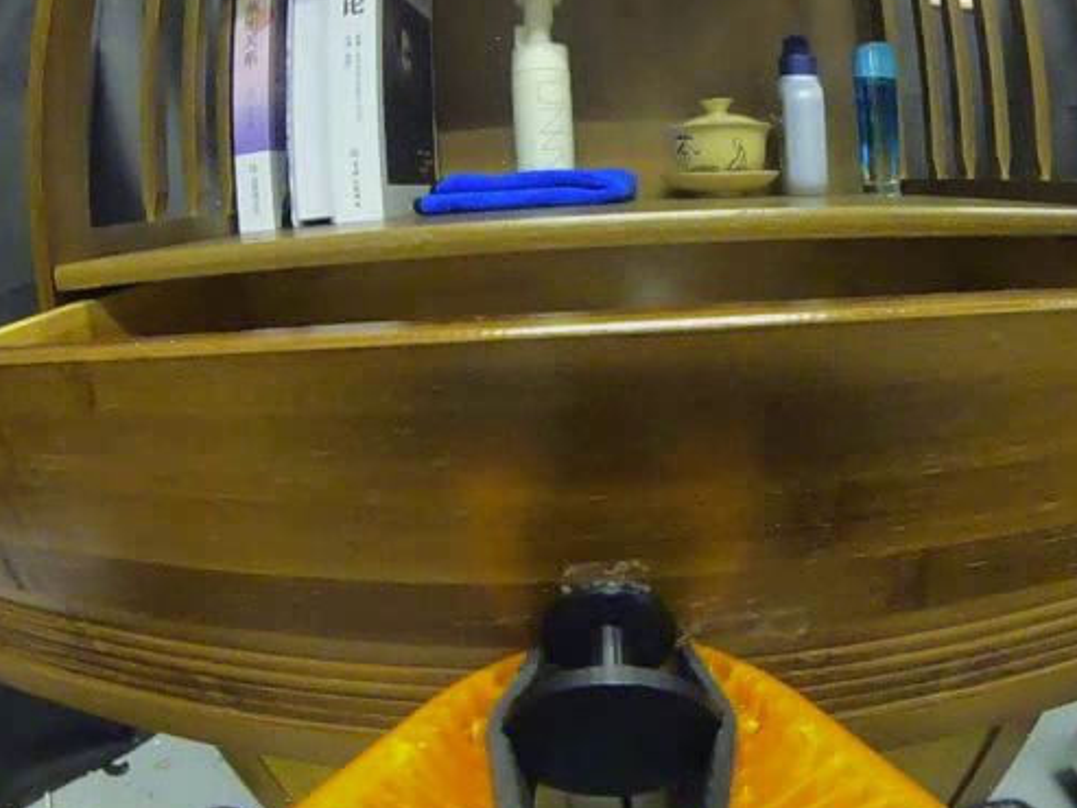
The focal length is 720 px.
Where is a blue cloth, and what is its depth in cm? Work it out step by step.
Pixel: (555, 186)
Endpoints: (421, 196), (635, 181)
Size in pixels = sqrt((635 - 421)^2 + (196 - 181)^2) = 215 px
True size ≈ 14.1 cm
Distance from the camera = focal length * true size / size in pixels = 720 * 14.1 / 215 = 47.2 cm
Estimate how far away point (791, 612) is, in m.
0.144
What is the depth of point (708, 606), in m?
0.143
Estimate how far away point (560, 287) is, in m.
0.326
